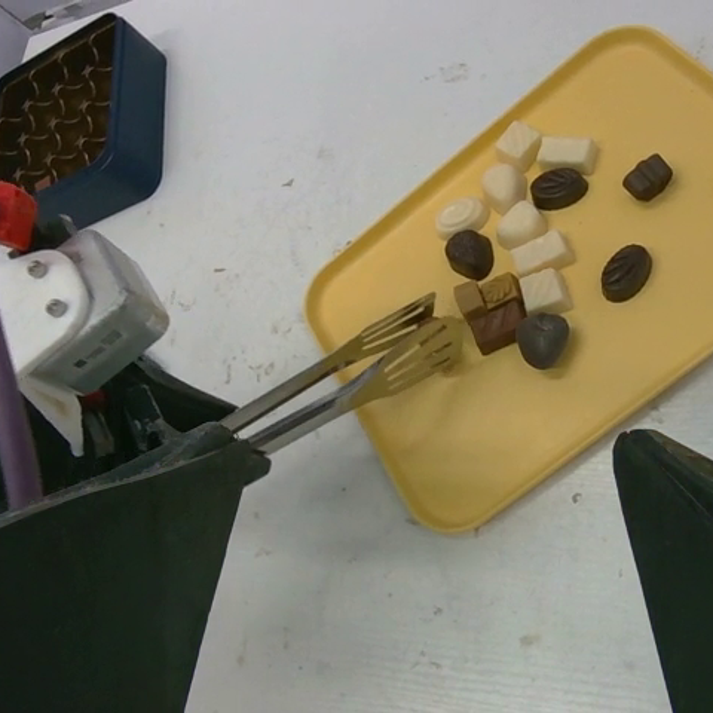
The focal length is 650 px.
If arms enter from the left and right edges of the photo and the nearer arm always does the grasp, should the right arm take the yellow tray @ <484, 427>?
yes

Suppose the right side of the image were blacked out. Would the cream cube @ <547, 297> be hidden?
yes

